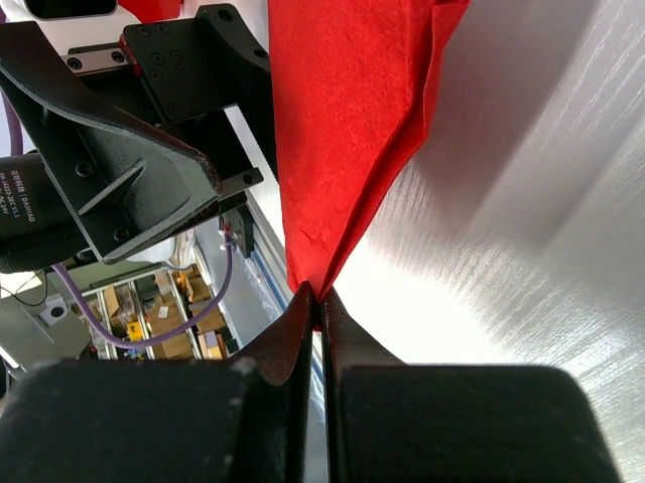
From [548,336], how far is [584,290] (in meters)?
0.021

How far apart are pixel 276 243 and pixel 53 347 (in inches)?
28.64

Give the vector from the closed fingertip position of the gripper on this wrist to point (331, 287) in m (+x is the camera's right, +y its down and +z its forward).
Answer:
(0.005, -0.002, -0.016)

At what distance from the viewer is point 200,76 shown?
208mm

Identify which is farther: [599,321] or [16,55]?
[16,55]

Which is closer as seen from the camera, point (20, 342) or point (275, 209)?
point (275, 209)

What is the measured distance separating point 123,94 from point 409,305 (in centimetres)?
17.6

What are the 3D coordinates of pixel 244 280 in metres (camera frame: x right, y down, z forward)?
(-0.106, 0.052, 0.525)

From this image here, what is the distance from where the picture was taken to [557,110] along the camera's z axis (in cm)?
9.3

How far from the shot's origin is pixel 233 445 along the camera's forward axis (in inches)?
1.20

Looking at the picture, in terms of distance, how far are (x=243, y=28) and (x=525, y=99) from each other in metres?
0.167

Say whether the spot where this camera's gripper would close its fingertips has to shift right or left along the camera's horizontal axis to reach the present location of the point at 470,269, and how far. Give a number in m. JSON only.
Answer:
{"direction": "right", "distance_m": 0.054}

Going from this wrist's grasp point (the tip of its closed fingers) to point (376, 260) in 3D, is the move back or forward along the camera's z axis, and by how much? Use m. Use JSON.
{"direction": "forward", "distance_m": 0.047}

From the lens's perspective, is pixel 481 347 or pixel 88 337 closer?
pixel 481 347

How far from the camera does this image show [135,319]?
4.131 metres

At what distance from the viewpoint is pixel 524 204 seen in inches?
4.32

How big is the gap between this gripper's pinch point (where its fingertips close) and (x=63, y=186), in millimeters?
110

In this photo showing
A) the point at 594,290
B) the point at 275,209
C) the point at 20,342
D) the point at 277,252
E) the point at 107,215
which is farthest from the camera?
the point at 20,342

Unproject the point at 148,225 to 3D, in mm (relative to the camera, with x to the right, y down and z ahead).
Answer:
(-68, -6, 153)

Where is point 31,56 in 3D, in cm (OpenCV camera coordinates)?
(-11.2, -7.1, 15.0)

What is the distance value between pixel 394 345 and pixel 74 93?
0.182m

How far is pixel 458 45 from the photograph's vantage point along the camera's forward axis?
0.370ft

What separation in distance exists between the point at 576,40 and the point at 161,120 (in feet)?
0.580

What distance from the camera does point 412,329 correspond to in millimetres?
186

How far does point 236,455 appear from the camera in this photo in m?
0.031

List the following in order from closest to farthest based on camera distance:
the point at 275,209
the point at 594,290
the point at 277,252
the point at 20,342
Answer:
the point at 594,290, the point at 275,209, the point at 277,252, the point at 20,342

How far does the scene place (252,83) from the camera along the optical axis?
0.198 meters
